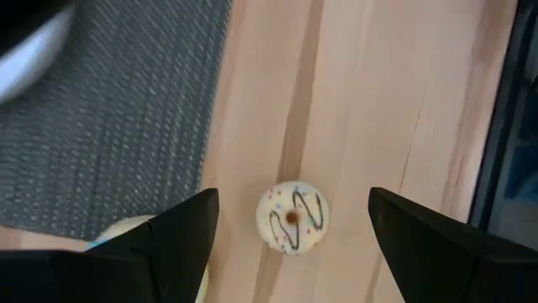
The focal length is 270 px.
Tell me the gap between the fingertips and the white-iced donut located at [292, 213]. Roughly is fine.

roughly 0.08 m

